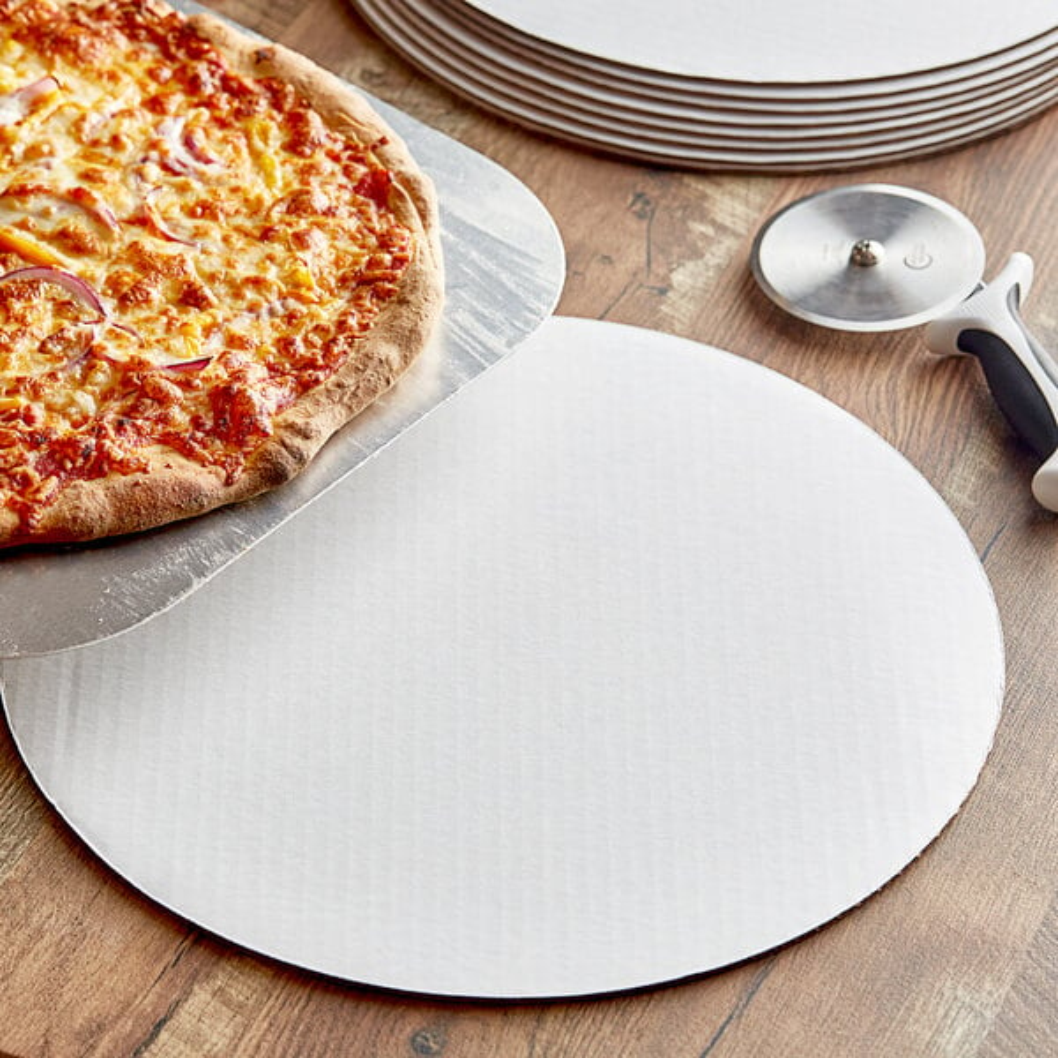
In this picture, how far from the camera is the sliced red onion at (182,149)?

98.7 cm

